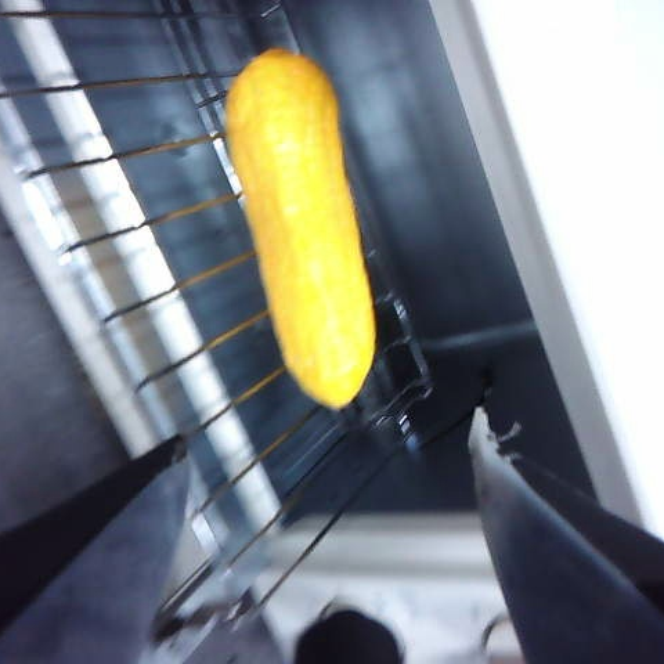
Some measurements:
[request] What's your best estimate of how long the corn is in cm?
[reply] 13.1 centimetres
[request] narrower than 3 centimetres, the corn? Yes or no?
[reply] no
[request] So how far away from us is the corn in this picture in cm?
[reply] 22.2 centimetres
